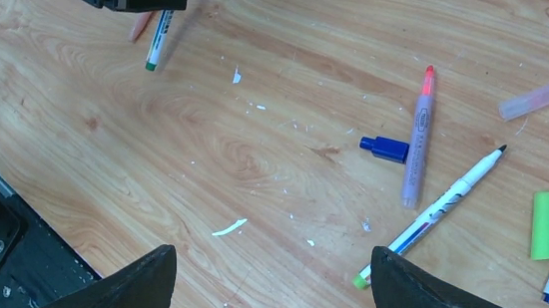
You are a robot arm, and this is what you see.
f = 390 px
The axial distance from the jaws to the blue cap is 12.5 centimeters.
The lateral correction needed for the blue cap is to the right.
